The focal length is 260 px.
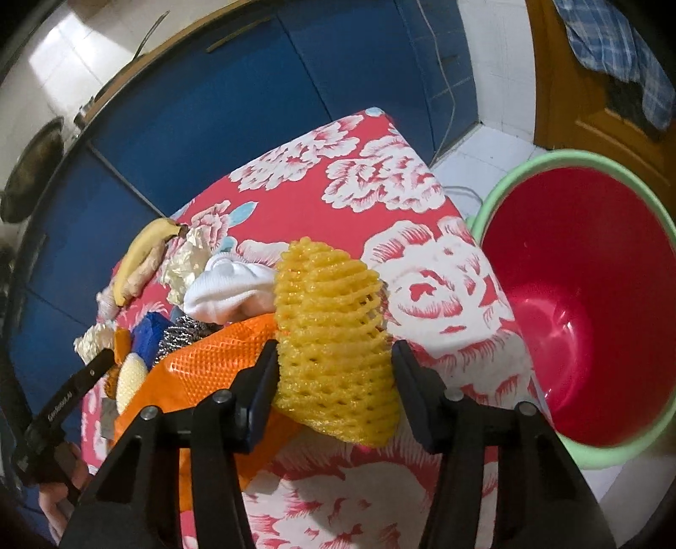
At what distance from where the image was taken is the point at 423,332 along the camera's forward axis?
0.415 ft

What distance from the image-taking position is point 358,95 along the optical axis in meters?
0.58

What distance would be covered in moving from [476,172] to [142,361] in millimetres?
1094

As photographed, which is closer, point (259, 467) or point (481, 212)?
point (259, 467)

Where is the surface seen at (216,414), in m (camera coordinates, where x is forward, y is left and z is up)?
(0.065, 0.036, -0.041)

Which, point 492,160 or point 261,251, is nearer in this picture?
point 261,251

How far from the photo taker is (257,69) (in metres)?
0.40

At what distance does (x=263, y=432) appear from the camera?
7.6 cm

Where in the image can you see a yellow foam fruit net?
[333,333]

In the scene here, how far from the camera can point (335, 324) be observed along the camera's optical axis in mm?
108

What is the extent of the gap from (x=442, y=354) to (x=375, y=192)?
0.13 meters

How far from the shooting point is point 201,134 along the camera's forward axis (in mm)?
427

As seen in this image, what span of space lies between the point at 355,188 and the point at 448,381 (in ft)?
0.52

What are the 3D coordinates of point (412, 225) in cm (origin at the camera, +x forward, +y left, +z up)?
(16.2, -5.0, 3.5)

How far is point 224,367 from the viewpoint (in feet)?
0.35

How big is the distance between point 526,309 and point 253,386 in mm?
400

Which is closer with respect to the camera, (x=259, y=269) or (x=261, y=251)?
(x=259, y=269)

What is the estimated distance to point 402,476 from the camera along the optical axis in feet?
0.31
